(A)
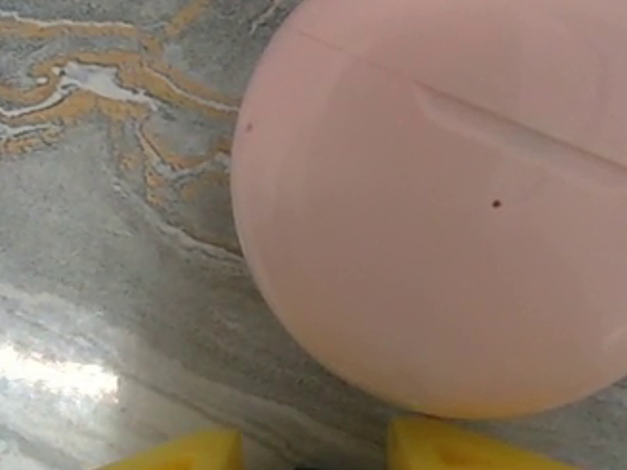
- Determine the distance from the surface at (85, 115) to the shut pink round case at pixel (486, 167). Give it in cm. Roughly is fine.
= 5
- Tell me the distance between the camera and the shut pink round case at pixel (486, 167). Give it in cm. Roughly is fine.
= 7
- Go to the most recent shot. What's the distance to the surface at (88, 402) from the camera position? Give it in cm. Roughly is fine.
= 10
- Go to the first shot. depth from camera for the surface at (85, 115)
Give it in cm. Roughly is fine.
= 9
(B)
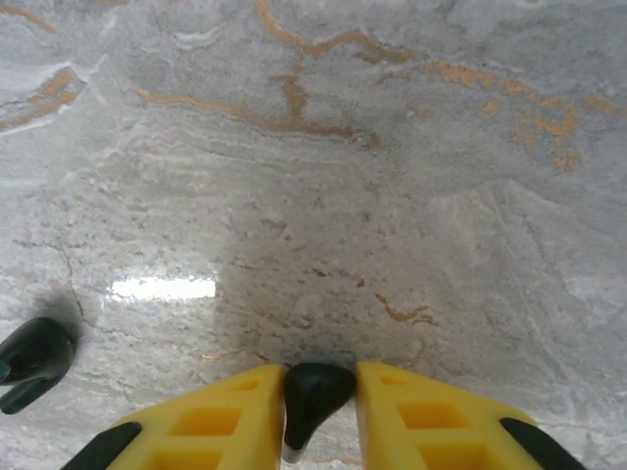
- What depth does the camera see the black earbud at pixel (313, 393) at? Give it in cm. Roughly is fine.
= 8
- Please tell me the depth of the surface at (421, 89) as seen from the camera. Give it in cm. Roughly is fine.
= 7
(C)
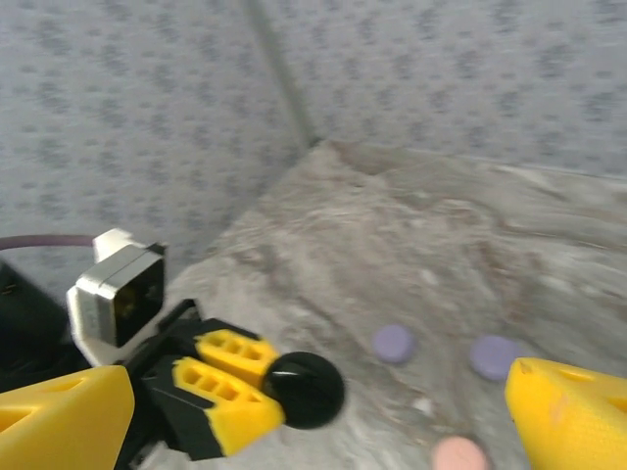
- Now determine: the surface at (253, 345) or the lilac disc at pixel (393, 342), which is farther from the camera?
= lilac disc at pixel (393, 342)
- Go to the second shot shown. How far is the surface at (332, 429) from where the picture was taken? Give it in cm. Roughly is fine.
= 10
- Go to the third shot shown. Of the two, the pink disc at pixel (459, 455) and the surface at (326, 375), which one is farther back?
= pink disc at pixel (459, 455)
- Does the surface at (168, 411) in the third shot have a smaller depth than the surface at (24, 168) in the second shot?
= no
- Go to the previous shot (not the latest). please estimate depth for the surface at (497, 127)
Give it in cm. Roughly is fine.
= 7
